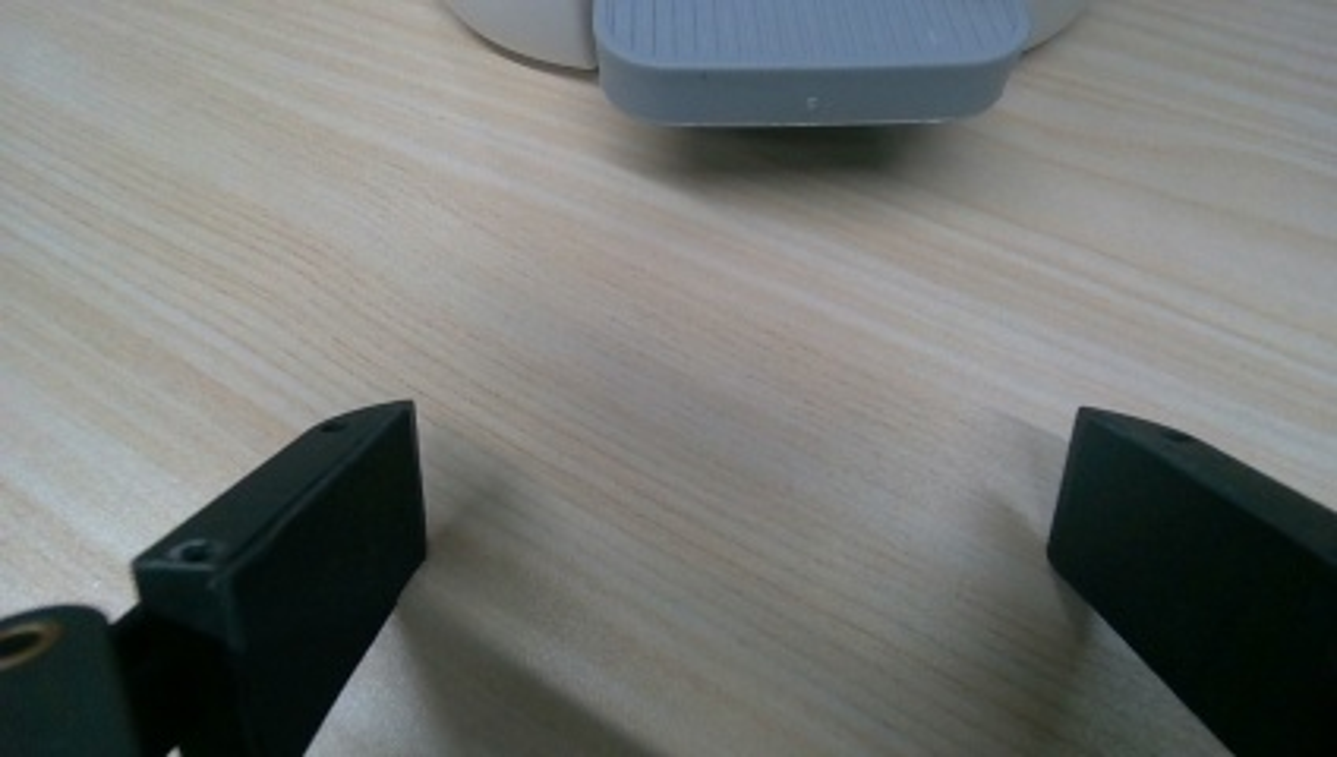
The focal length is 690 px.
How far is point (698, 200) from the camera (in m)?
0.130
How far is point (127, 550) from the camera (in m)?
0.100
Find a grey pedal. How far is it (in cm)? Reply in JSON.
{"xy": [707, 61], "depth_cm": 10.0}
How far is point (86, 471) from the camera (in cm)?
10.5
